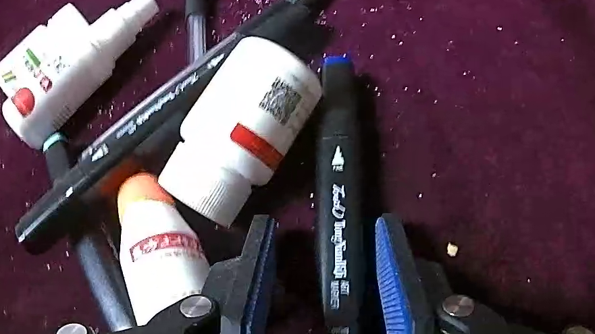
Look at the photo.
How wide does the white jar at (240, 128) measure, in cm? About 3.2cm
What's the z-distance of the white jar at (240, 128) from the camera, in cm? About 12.3cm
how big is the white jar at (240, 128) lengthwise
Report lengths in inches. About 2.3in
